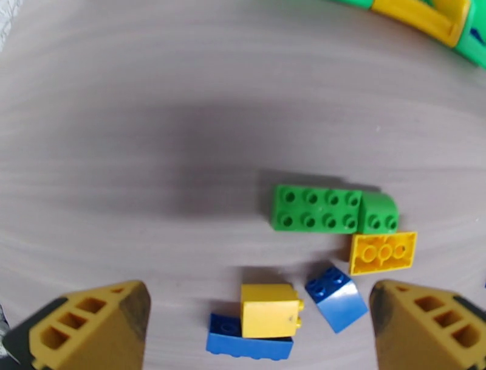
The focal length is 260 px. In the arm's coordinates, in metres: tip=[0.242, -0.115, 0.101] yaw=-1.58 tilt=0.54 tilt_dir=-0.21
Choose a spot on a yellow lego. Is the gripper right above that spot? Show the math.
Yellow lego: pixel (270, 306)
Going straight down, the gripper lands at: (242, 248)
Offset right in the picture ≈ 0.016 m
Offset up in the picture ≈ -0.036 m
Picture right, in the arm's axes = (cos(yaw), sin(yaw)) = (cos(-1.58), sin(-1.58)) = (-0.009, -1.000)
Picture up, in the arm's axes = (-sin(yaw), cos(yaw)) = (1.000, -0.009)
Move = offset right × picture right + offset up × picture up = 0.016 × (-0.009, -1.000) + (-0.036) × (1.000, -0.009) = (-0.036, -0.016) m
Target = tip + move = (0.242, -0.115) + (-0.036, -0.016) = (0.206, -0.131) m
Length of the move = √((-0.036)² + (-0.016)²) = 0.039 m
Lined up (within 0.02 m)? 0.039 ≥ 0.02, so no
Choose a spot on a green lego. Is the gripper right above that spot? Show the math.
Green lego: pixel (307, 210)
Going straight down, the gripper lands at: (242, 248)
Offset right in the picture ≈ 0.044 m
Offset up in the picture ≈ 0.029 m
Picture right, in the arm's axes = (cos(yaw), sin(yaw)) = (cos(-1.58), sin(-1.58)) = (-0.009, -1.000)
Picture up, in the arm's axes = (-sin(yaw), cos(yaw)) = (1.000, -0.009)
Move = offset right × picture right + offset up × picture up = 0.044 × (-0.009, -1.000) + 0.029 × (1.000, -0.009) = (0.029, -0.044) m
Target = tip + move = (0.242, -0.115) + (0.029, -0.044) = (0.271, -0.159) m
Length of the move = √(0.029² + (-0.044)²) = 0.053 m
Lined up (within 0.02 m)? 0.053 ≥ 0.02, so no
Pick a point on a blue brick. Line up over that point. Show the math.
Blue brick: pixel (225, 339)
Going straight down, the gripper lands at: (242, 248)
Offset right in the picture ≈ -0.015 m
Offset up in the picture ≈ -0.065 m
Picture right, in the arm's axes = (cos(yaw), sin(yaw)) = (cos(-1.58), sin(-1.58)) = (-0.009, -1.000)
Picture up, in the arm's axes = (-sin(yaw), cos(yaw)) = (1.000, -0.009)
Move = offset right × picture right + offset up × picture up = -0.015 × (-0.009, -1.000) + (-0.065) × (1.000, -0.009) = (-0.065, 0.016) m
Target = tip + move = (0.242, -0.115) + (-0.065, 0.016) = (0.177, -0.099) m
Length of the move = √((-0.065)² + 0.016²) = 0.067 m
Lined up before the move (within 0.02 m)? 0.067 ≥ 0.02, so no
